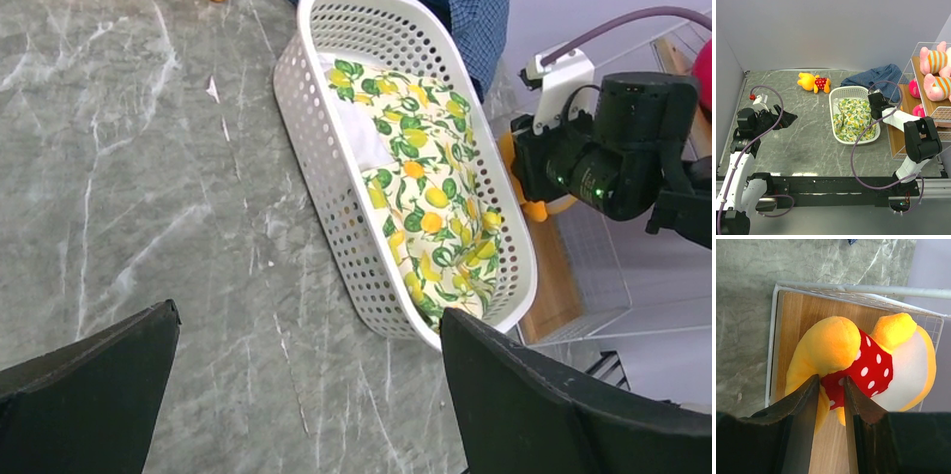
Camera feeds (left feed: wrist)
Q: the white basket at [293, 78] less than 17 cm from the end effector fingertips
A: no
